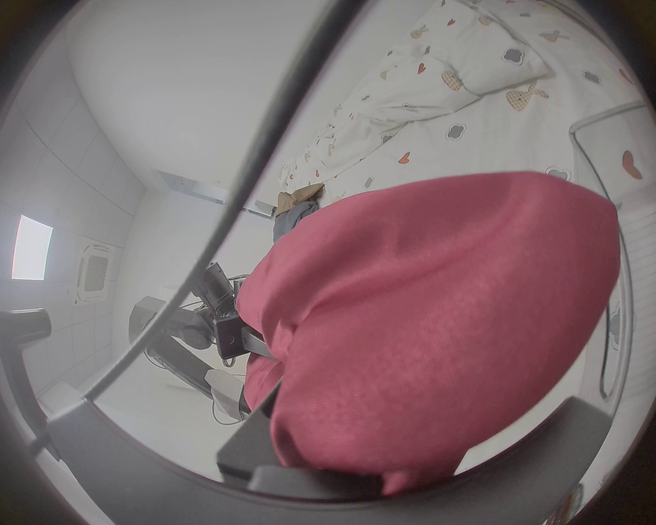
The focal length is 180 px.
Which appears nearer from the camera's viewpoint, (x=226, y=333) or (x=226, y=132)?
(x=226, y=333)

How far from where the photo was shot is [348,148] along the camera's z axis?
1.942 ft

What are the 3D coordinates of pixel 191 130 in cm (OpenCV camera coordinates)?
(-114.4, -112.6, 104.3)

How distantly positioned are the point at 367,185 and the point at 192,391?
3755mm

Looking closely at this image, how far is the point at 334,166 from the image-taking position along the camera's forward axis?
2.408 ft

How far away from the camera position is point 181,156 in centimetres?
138.1

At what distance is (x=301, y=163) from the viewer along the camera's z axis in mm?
1101

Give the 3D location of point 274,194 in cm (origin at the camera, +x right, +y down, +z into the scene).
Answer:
(-64.3, -85.2, 205.2)

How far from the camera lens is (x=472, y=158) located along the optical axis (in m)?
0.222

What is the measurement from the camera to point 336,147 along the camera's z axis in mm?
640

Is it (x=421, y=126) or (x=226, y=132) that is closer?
(x=421, y=126)

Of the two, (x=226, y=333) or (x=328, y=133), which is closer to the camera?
(x=226, y=333)

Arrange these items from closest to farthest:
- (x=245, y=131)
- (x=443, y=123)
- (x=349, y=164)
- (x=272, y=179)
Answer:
(x=443, y=123)
(x=349, y=164)
(x=245, y=131)
(x=272, y=179)

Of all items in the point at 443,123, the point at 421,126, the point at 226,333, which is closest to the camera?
the point at 226,333

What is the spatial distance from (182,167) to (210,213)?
1.531 metres

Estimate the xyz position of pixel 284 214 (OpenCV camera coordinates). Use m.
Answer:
(-0.212, -0.243, 0.852)

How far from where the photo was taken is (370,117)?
0.426 meters

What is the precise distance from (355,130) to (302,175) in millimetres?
673

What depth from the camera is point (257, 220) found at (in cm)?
361.9

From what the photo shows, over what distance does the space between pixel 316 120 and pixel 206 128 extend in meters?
0.918

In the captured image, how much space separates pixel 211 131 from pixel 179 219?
7.645ft

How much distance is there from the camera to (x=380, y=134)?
0.456 meters
